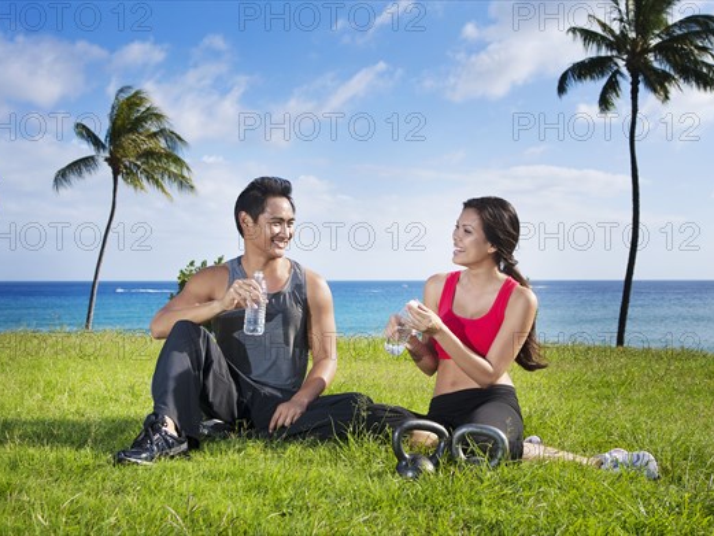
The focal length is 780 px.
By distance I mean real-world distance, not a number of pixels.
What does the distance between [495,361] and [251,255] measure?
194cm

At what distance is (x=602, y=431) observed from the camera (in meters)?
6.41

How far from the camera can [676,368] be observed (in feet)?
39.1

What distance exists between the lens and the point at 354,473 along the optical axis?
4.61m

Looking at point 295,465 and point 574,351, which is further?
point 574,351

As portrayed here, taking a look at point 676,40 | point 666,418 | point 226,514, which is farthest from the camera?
point 676,40

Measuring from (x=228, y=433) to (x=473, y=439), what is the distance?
6.07ft

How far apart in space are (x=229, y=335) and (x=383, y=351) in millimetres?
7517

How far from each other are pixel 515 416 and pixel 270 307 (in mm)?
1914

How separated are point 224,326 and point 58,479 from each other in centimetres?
166

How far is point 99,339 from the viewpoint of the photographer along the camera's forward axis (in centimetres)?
1415

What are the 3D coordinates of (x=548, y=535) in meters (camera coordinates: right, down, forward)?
(0.92, 1.28, 3.70)

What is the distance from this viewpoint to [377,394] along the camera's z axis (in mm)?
8130

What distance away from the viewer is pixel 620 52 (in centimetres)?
2106

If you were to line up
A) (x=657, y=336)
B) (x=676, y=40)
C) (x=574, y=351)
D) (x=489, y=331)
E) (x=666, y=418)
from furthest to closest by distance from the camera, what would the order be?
(x=657, y=336) → (x=676, y=40) → (x=574, y=351) → (x=666, y=418) → (x=489, y=331)

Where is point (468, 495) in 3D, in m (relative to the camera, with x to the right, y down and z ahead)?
(0.59, 1.20, 4.10)

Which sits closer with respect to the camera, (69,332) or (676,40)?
(69,332)

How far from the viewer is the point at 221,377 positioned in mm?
5458

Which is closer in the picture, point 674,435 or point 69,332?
point 674,435

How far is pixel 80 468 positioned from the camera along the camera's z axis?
466 centimetres

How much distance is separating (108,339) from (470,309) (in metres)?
10.4

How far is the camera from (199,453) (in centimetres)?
509

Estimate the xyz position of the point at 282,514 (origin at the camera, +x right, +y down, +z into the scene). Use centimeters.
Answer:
(-37, 124, 391)
